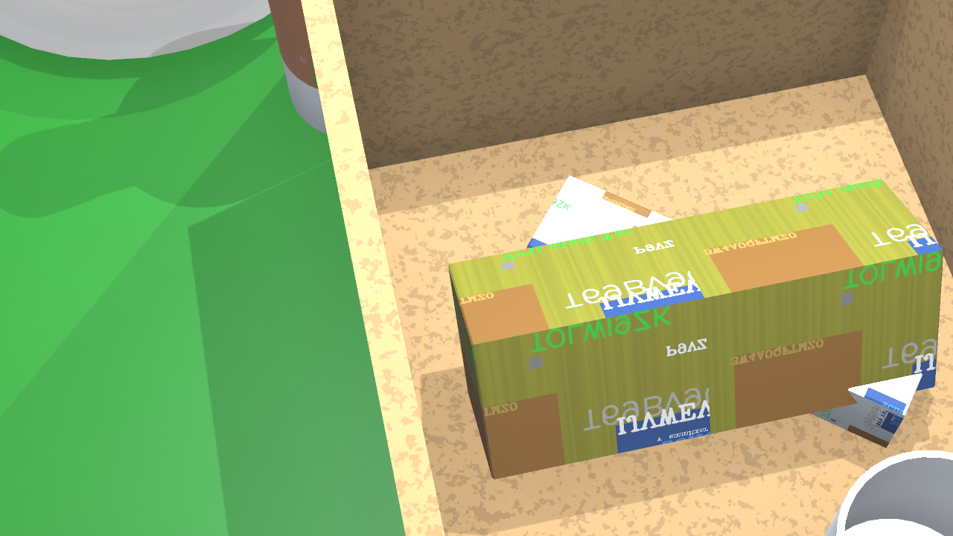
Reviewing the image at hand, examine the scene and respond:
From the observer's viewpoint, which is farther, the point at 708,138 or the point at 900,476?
the point at 708,138

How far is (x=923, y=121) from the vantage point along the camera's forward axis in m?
0.710

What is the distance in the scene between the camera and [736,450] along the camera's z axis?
0.670m

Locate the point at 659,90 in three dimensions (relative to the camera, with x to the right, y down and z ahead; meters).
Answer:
(0.094, -0.092, 0.745)

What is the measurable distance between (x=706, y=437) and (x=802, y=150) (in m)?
0.172

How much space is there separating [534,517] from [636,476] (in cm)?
5.1

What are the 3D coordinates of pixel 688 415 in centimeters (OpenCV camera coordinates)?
(9.3, 6.5, 63.4)

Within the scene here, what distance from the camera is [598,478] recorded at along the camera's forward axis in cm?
66.5

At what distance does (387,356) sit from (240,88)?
315mm

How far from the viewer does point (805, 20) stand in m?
0.720

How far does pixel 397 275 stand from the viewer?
72.0 cm

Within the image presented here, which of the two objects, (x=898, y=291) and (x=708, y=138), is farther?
(x=708, y=138)

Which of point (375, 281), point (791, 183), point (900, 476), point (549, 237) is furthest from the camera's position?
point (791, 183)

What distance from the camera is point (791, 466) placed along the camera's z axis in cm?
66.5

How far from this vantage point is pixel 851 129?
756 millimetres

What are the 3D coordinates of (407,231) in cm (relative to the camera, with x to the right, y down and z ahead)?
(-3.5, -1.8, 73.3)

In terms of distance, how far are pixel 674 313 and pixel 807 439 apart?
4.55 inches

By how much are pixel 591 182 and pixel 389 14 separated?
0.504 feet

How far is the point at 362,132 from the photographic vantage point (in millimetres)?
722

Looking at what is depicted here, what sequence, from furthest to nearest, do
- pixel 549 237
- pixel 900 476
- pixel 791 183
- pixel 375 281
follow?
pixel 791 183 > pixel 549 237 > pixel 900 476 > pixel 375 281

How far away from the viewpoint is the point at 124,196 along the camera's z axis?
75.1 cm

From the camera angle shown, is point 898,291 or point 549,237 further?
point 549,237

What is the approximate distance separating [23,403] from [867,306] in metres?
0.396
